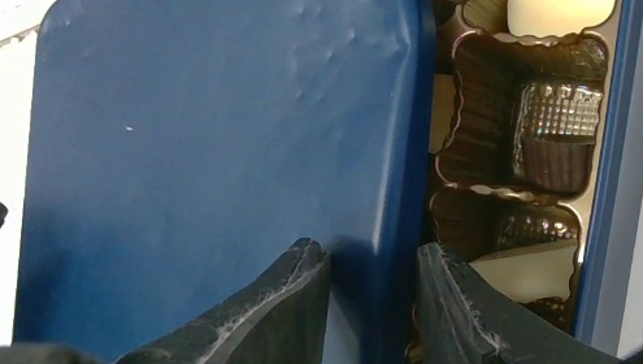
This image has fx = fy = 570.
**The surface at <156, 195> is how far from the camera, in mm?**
It's about 197 mm away.

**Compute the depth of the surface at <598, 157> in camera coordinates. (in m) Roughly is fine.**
Close to 0.12 m.

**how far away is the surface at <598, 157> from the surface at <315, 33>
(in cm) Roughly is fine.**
Somewhere around 8 cm.

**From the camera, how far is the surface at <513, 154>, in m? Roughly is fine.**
Close to 0.18 m.

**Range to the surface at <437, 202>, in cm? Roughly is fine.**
Depth: 16 cm.

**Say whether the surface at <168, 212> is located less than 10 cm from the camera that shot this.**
No.

